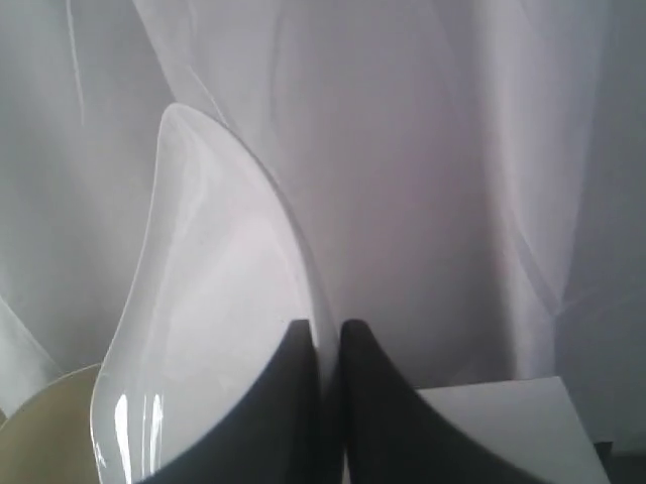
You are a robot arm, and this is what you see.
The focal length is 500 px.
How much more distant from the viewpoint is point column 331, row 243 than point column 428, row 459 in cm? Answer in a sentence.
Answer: Point column 331, row 243 is more remote from the camera than point column 428, row 459 by 39.2 cm.
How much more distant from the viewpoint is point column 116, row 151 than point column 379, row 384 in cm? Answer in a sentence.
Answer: Point column 116, row 151 is more remote from the camera than point column 379, row 384 by 33.1 cm.
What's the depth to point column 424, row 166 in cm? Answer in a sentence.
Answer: The camera sees point column 424, row 166 at a depth of 40.8 cm.
